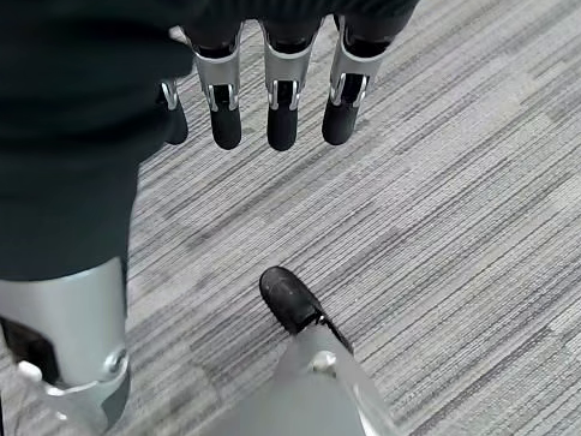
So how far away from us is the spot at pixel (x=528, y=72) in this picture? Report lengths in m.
It's about 0.714 m away.

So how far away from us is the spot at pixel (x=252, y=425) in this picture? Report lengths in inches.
It's about 6.4 in away.

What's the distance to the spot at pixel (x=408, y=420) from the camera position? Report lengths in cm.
Roughly 52.3 cm from the viewpoint.

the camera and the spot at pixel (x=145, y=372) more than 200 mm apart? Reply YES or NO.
YES

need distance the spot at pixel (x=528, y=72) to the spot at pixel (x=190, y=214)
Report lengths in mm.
They're about 611 mm apart.

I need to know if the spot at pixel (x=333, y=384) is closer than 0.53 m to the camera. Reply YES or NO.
YES

